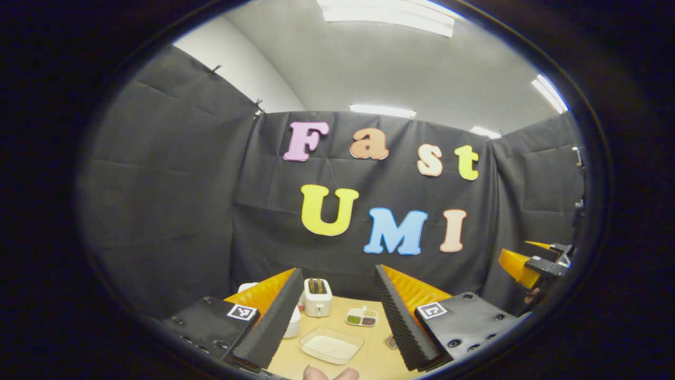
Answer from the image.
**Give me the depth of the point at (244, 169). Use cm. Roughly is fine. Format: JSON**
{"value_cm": 113}

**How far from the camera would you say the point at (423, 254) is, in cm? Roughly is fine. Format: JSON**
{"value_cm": 80}

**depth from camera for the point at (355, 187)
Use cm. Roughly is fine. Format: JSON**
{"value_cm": 100}

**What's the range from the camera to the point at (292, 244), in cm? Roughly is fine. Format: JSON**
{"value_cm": 101}

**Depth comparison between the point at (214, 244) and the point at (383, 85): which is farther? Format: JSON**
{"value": "point at (383, 85)"}

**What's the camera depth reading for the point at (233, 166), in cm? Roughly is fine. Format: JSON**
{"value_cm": 108}

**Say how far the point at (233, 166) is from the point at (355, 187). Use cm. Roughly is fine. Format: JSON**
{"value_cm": 91}

